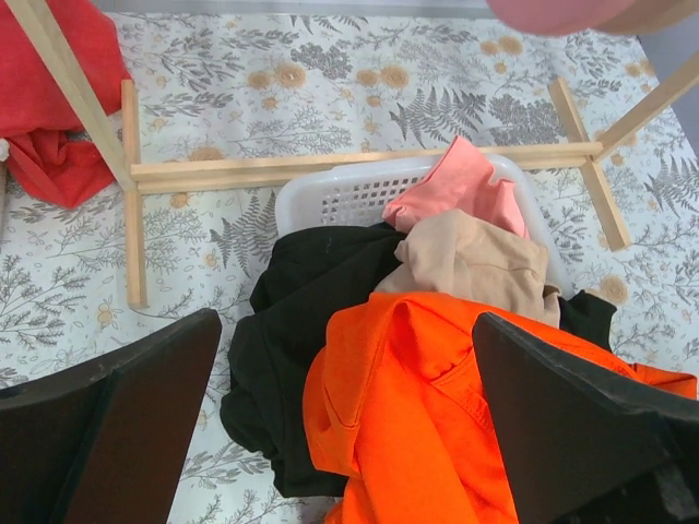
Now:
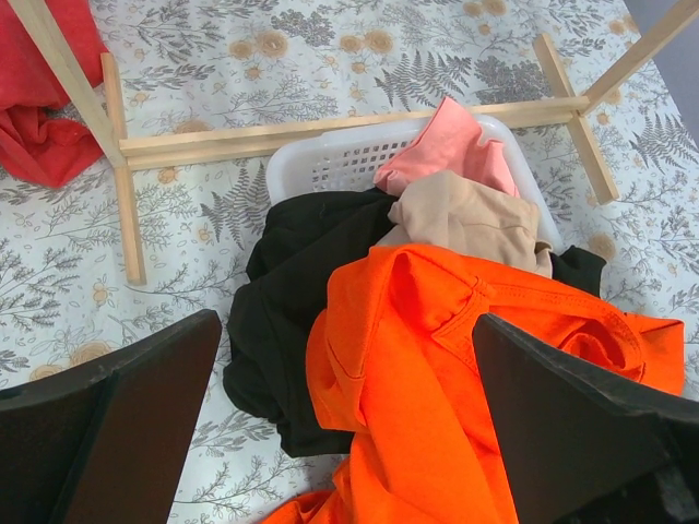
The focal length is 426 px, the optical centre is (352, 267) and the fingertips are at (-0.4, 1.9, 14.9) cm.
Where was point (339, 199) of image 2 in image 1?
[346, 234]
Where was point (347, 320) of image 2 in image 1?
[344, 366]
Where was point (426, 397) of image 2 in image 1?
[423, 447]
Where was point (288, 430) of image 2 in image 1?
[282, 467]
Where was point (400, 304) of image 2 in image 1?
[400, 350]
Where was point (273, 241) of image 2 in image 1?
[278, 274]
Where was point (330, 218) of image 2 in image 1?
[336, 253]
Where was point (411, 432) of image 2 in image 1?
[405, 482]
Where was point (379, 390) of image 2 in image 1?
[374, 438]
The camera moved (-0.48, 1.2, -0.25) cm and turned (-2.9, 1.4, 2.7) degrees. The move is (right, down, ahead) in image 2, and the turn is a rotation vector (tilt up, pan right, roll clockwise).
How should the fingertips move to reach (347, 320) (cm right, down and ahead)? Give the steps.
In image 1: (344, 366)
Lens distortion: small
Without the rotation = (344, 366) rotated by (2.9, -1.4, -2.7) degrees = (338, 344)
Shift in y = 344 - 320 = 24 px
Pixels from centre = 344 - 267 = 77 px
Depth = (focal length * move down - pixels from centre * move ahead) / shift = (426 * 1.2 - 77 * (-0.25)) / 24 = (511.2 - (-19.25)) / 24 = 530.45 / 24 = 22.1 cm
Right of the camera = (x - centre x) * depth / focal length = (347 - 352) * 22.1 / 426 = -0.3 cm
Down from the camera = (y - centre y) * depth / focal length = (320 - 267) * 22.1 / 426 = 2.7 cm
Offset = (right, down, depth) - fingertips = (-0.3, 2.7, 22.1) - (-0.4, 1.9, 14.9) = (0.1, 0.8, 7.2) cm
Would closing now pinch that exact spot? no
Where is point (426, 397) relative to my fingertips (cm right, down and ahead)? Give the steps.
In image 1: (423, 447)
Lens distortion: small
Without the rotation = (423, 447) rotated by (2.9, -1.4, -2.7) degrees = (419, 418)
Shift in y = 418 - 397 = 21 px
Pixels from centre = 418 - 267 = 151 px
Depth = (focal length * move down - pixels from centre * move ahead) / shift = (426 * 1.2 - 151 * (-0.25)) / 21 = (511.2 - (-37.75)) / 21 = 548.95 / 21 = 26.1 cm
Right of the camera = (x - centre x) * depth / focal length = (426 - 352) * 26.1 / 426 = 4.5 cm
Down from the camera = (y - centre y) * depth / focal length = (397 - 267) * 26.1 / 426 = 8.0 cm
Offset = (right, down, depth) - fingertips = (4.5, 8.0, 26.1) - (-0.4, 1.9, 14.9) = (4.9, 6.1, 11.2) cm
Would closing now pinch that exact spot? no
